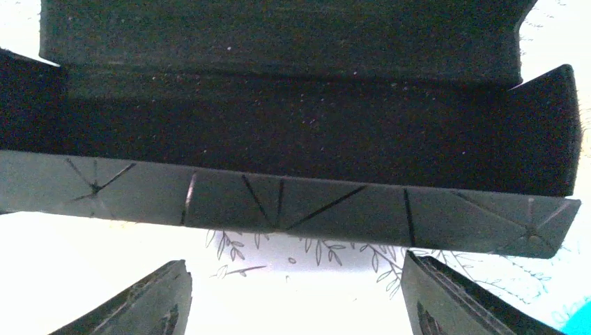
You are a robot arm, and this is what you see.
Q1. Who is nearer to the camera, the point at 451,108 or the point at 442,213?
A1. The point at 442,213 is closest.

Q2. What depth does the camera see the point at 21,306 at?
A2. I'd estimate 11.4 centimetres.

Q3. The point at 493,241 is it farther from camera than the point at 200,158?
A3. Nope

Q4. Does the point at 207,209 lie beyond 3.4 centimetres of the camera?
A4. Yep

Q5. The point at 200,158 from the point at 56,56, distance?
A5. Close to 6.4 centimetres.

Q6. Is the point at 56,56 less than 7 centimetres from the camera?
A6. Nope

